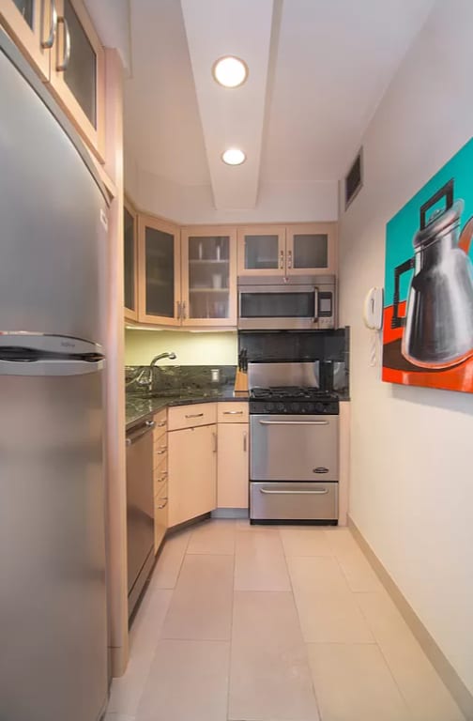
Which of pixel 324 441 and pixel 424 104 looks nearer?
pixel 424 104

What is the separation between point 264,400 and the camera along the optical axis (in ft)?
7.57

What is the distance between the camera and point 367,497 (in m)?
1.92

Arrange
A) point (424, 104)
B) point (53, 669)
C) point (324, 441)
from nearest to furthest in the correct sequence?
point (53, 669) → point (424, 104) → point (324, 441)

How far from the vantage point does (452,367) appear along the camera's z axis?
1072mm

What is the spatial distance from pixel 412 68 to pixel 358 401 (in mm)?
1710

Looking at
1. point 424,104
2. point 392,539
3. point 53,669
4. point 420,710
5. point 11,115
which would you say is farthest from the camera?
point 392,539

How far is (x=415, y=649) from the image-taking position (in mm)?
1288

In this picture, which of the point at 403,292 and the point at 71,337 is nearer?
the point at 71,337

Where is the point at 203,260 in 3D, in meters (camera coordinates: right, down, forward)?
(-0.28, -0.84, 2.64)

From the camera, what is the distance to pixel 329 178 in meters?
2.48

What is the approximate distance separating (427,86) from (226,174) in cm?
120

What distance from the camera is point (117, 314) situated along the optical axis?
1188mm

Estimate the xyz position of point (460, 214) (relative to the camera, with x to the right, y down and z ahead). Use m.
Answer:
(0.73, -0.48, 1.03)

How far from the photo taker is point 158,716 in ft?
3.46

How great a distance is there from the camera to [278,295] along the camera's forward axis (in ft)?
8.45

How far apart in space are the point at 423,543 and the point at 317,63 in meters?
2.20

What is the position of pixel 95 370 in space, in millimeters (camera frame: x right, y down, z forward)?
(-395, 28, 881)

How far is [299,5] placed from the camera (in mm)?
1242

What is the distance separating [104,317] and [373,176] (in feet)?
5.67

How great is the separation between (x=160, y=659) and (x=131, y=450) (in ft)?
2.70

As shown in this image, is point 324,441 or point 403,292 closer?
point 403,292

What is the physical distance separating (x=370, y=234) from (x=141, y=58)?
145cm
